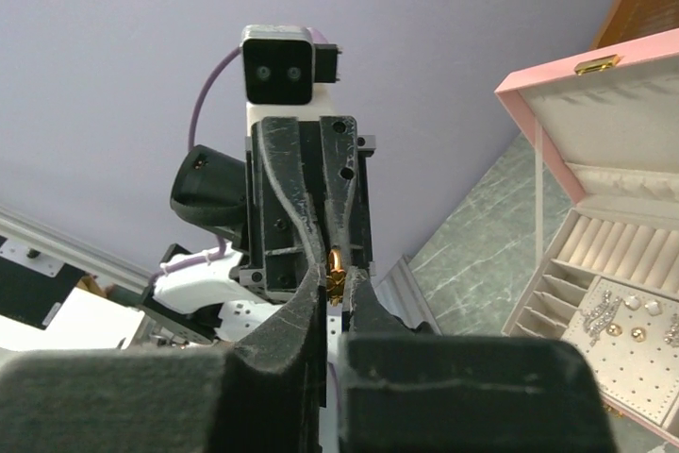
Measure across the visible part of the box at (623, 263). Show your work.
True span ~ 28.1 cm
Endpoints: (623, 42), (623, 412)
Span in pixels = 412 - 42 = 370 px
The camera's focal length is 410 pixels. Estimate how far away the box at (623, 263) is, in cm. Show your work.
Depth = focal length * true span / span in pixels = 410 * 28.1 / 370 = 31.1 cm
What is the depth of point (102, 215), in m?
0.714
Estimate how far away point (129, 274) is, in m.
0.740
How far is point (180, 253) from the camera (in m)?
0.527
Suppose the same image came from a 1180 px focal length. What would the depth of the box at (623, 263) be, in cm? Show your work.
Depth = focal length * true span / span in pixels = 1180 * 28.1 / 370 = 89.6 cm
